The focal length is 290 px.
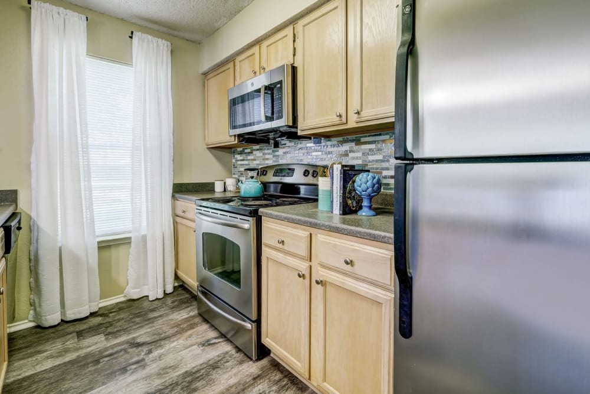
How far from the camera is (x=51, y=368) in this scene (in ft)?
5.48

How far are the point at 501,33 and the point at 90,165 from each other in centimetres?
271

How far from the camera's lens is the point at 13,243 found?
1553 millimetres

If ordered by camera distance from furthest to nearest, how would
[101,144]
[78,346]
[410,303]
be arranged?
[101,144], [78,346], [410,303]

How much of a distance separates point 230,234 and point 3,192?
1675 millimetres

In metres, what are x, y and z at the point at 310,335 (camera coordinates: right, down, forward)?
(0.08, 0.69, 1.42)

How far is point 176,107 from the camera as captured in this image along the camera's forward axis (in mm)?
2814

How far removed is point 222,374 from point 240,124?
1.77 m

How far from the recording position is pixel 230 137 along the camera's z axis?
2.64 m

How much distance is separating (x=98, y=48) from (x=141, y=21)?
0.43 m

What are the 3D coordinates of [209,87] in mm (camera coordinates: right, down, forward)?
(-863, -1105, 2895)

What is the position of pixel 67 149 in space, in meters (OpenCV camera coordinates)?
(-1.69, -0.35, 2.13)

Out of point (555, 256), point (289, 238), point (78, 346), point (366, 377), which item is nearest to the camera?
point (555, 256)

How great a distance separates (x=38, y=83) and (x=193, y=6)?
1250 mm

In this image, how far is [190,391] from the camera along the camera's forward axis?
1.48 meters

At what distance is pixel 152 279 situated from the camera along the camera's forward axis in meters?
2.54

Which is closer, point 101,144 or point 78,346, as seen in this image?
point 78,346

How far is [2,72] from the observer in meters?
2.00

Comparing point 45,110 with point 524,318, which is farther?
point 45,110

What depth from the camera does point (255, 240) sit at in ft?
5.56

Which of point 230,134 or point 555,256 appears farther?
point 230,134

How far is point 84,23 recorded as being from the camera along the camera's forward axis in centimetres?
218

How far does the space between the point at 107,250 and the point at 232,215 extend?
1445 millimetres
